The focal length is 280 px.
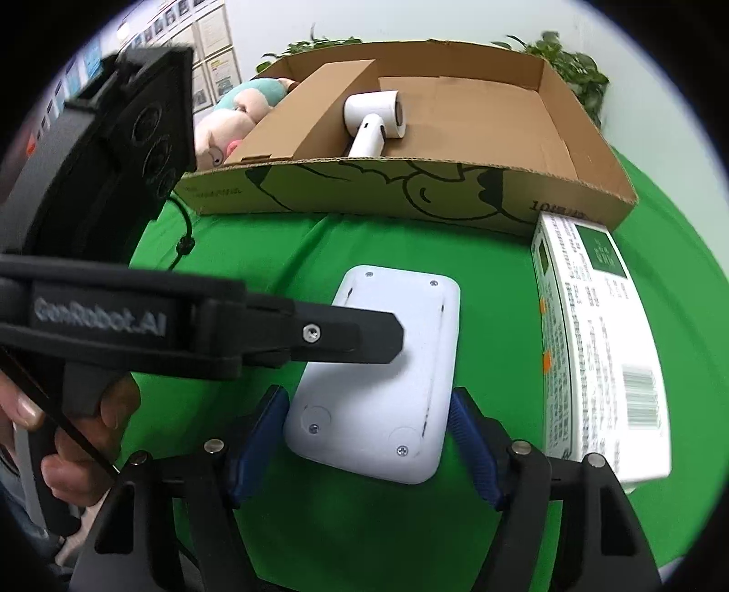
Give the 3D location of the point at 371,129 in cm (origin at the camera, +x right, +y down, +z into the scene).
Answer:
(0.6, -18.5, 23.3)

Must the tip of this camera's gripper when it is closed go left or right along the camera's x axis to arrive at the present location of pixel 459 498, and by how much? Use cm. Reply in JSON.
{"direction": "right", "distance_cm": 4.2}

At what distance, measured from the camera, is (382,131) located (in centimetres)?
24.5

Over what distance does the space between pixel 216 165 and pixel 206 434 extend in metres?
0.263

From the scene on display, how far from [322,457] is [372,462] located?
20 mm

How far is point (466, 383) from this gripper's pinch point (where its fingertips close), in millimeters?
53

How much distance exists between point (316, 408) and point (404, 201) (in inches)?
6.69

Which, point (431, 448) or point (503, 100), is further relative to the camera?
point (503, 100)

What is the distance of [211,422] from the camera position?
0.466 feet

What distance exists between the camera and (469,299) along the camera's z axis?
0.173 m

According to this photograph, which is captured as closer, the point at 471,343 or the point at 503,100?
the point at 471,343

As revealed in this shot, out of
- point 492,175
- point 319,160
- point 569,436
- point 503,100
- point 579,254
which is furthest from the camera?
point 503,100

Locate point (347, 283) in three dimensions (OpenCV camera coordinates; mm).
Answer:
(-10, -19, 157)

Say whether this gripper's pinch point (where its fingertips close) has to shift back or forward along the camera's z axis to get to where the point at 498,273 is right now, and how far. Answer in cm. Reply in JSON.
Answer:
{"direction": "forward", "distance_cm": 5.6}

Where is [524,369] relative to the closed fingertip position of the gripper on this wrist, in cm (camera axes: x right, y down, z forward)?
(8.8, -0.7, 1.0)

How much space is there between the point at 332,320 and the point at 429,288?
7.3 centimetres

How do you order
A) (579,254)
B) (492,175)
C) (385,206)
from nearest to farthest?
(579,254)
(492,175)
(385,206)

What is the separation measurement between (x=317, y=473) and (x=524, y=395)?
114 mm

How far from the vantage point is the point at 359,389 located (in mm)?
116

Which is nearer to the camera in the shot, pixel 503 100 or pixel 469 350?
pixel 469 350

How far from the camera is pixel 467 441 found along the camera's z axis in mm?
88

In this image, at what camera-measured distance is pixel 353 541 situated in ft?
0.327

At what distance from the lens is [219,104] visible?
23.8cm

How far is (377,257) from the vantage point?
207 mm

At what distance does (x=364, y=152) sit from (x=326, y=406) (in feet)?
0.724

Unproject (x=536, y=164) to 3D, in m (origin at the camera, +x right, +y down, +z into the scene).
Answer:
(0.184, -0.164, 0.229)

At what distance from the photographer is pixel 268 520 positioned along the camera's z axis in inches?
4.22
